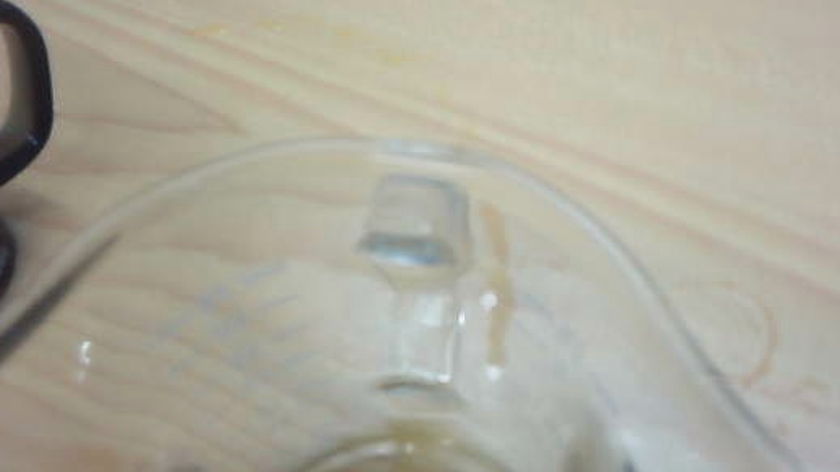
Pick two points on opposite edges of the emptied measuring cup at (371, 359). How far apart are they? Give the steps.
Actual size ≈ 12.2 cm
Edge pixels: (7, 358), (705, 360)
Apparent size = √((705 − 7)² + (360 − 358)²) = 698 px
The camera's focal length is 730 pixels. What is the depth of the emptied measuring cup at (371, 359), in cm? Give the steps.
Distance = focal length × actual size ÷ apparent size = 730 × 12.2 ÷ 698 = 12.8 cm
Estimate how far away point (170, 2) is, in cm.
21.6
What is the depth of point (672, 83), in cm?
18.4
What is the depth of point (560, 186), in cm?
15.9
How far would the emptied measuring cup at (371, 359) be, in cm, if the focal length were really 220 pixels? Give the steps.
Distance = focal length × actual size ÷ apparent size = 220 × 12.2 ÷ 698 = 3.8 cm
